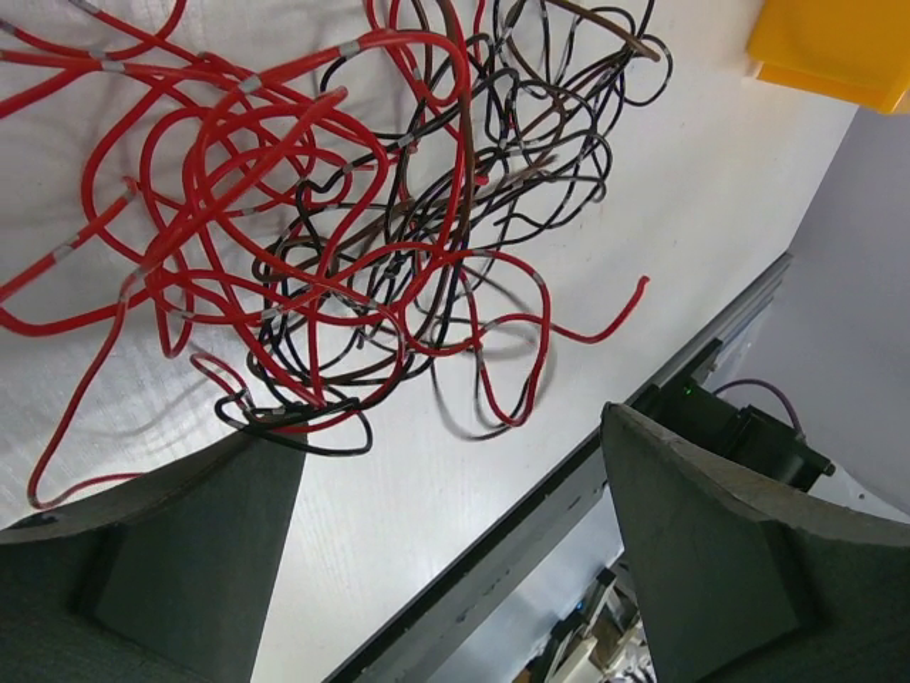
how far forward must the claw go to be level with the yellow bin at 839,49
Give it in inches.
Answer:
About 8.0 inches.
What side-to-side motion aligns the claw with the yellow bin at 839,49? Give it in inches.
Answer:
Right by 7.3 inches.
